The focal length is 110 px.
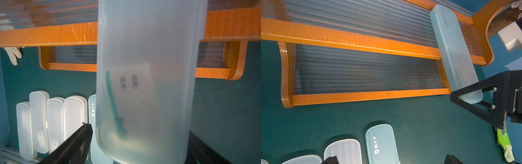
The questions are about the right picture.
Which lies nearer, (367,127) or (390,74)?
(367,127)

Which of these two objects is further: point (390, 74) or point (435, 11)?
point (390, 74)

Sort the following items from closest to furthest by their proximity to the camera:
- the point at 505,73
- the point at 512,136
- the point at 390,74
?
the point at 505,73 < the point at 390,74 < the point at 512,136

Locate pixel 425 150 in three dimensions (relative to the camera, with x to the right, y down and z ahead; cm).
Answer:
(10.2, 19.6, 32.1)

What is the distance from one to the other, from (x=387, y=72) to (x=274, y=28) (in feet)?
0.802

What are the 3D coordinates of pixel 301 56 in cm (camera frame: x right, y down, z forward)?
(-20.2, -5.2, 25.7)

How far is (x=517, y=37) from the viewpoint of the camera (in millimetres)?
157

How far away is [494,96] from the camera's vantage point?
143mm

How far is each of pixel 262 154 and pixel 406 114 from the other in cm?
31.7

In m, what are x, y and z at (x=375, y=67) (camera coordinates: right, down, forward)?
(-0.046, -0.038, 0.328)

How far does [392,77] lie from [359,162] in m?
0.221

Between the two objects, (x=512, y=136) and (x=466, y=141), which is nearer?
(x=466, y=141)

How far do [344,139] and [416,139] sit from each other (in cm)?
20.1

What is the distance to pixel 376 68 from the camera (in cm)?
32.9

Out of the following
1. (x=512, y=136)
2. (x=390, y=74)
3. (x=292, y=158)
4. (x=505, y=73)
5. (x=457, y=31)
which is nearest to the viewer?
(x=505, y=73)

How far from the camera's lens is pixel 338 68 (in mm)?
282

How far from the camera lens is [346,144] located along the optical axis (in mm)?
230

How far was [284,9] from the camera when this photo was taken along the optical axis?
140mm

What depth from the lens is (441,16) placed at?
24.8 cm

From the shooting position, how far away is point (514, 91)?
130 mm

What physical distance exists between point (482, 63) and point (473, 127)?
0.902ft

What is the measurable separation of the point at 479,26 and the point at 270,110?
21.30 inches

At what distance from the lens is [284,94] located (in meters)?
0.198
